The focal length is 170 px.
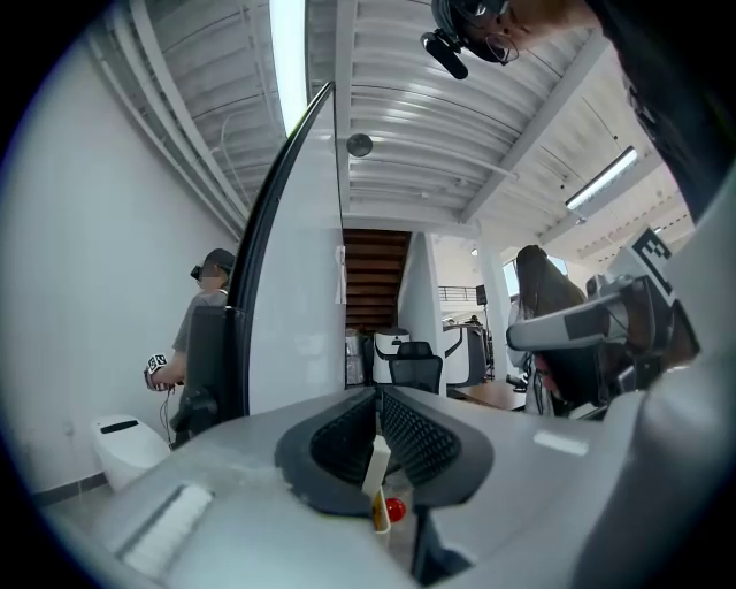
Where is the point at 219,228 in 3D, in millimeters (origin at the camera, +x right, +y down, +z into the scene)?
(-2120, -979, 1838)

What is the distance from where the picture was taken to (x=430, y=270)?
2126mm

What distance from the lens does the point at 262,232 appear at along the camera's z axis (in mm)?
111

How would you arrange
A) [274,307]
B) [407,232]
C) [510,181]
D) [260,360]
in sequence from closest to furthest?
1. [260,360]
2. [274,307]
3. [510,181]
4. [407,232]

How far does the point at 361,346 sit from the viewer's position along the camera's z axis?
8.897 ft

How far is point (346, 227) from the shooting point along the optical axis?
7.172 ft

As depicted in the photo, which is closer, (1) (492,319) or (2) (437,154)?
(2) (437,154)

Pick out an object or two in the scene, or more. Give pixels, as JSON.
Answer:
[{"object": "red ball", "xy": [396, 509]}]

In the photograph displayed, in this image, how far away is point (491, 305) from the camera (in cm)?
197.5

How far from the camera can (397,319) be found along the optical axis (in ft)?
11.017

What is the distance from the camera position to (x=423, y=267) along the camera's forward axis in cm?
229.1

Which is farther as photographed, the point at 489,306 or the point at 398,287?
the point at 398,287

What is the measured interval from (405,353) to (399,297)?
1687 mm

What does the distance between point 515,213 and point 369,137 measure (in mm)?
2303

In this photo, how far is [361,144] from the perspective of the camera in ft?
3.449

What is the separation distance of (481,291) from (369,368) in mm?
2105

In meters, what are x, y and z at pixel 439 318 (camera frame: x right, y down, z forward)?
(0.807, 0.230, 1.987)

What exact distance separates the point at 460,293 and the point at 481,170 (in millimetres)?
2305
